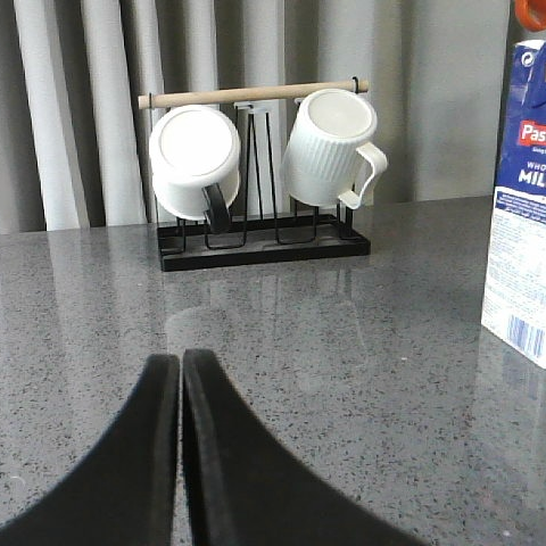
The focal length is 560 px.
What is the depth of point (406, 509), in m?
0.26
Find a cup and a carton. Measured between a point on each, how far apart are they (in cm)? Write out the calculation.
Cup: pixel (334, 125), depth ~ 53.6 cm
Carton: pixel (519, 298), depth ~ 38.2 cm
Offset across the image ~ 17.4 cm
Depth offset = 53.6 - 38.2 = 15.4 cm
Total distance = sqrt(offset across the image**2 + depth offset**2) = sqrt(17.4**2 + 15.4**2) = 23.2 cm
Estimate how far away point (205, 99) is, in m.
0.59
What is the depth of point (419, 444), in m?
0.30
